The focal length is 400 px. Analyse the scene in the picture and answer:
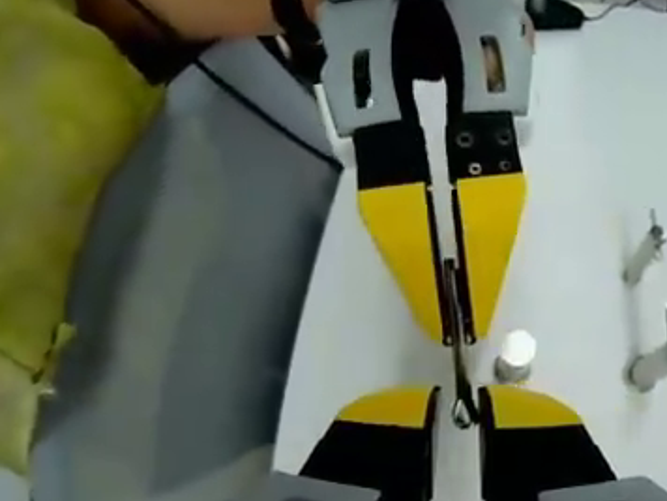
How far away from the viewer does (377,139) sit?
130 mm

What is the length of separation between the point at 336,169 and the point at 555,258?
0.216 meters

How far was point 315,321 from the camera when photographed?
0.302m

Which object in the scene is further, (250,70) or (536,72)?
(536,72)

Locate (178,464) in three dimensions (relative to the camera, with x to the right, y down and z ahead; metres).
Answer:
(-0.125, 0.155, 0.249)

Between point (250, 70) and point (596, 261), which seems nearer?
point (596, 261)

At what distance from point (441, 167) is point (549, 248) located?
0.388 feet

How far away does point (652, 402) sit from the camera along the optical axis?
184mm

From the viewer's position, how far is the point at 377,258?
12.18 inches

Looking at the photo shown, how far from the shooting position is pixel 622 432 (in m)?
0.185

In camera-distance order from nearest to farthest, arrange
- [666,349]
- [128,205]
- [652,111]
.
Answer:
1. [666,349]
2. [128,205]
3. [652,111]

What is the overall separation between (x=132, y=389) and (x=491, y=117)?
0.263 m

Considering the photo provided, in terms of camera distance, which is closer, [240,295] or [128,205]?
[128,205]

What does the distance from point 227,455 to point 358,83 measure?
0.931ft

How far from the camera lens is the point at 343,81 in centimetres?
12.8

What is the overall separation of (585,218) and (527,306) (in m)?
0.089

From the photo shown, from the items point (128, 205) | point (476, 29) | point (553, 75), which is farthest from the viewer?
point (553, 75)

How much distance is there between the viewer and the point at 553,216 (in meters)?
0.272

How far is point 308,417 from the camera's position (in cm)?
26.9

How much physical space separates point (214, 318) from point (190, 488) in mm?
136

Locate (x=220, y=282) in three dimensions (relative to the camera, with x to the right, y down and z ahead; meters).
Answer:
(-0.088, 0.025, 0.299)

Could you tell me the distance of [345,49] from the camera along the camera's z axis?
0.123m

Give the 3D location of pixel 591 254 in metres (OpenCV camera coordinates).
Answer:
(0.186, 0.006, 0.247)
